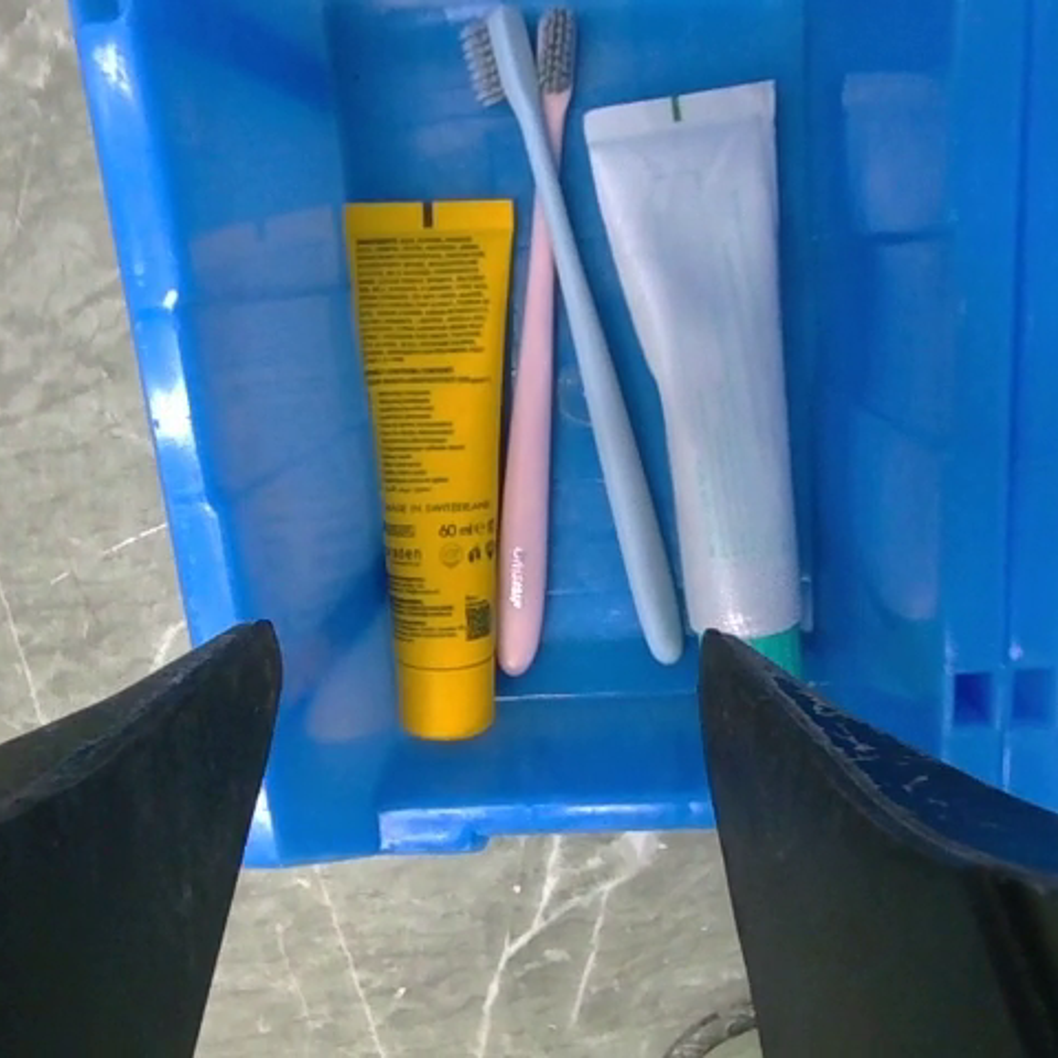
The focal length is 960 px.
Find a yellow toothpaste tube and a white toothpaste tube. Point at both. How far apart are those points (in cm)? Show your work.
Yellow toothpaste tube: pixel (430, 441), depth ≈ 25.8 cm
White toothpaste tube: pixel (706, 351), depth ≈ 24.4 cm
Offset in the image plane ≈ 7.5 cm
Depth offset = 25.8 - 24.4 = 1.4 cm
Distance = √(offset in the image plane² + depth offset²) = √(7.5² + 1.4²) = 7.6 cm
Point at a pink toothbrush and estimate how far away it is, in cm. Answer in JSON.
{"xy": [527, 474], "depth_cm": 27.1}
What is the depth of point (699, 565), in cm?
25.4
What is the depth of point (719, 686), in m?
0.131
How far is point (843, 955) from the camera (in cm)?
8.1
